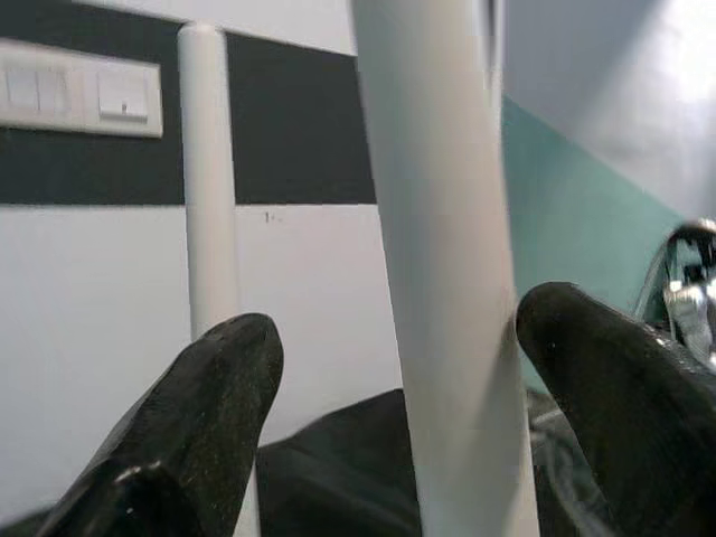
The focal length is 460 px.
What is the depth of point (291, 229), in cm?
61.0
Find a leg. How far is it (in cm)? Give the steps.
Pixel: (436, 225)
Opposite edges: (388, 273), (510, 261)
Apparent size = √((510 − 388)² + (273 − 261)²) = 123 px
Real size ≈ 2.7 cm
Depth = focal length × real size / apparent size = 460 × 2.7 / 123 = 10.1 cm
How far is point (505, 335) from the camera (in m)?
0.10
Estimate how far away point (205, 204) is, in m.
0.15
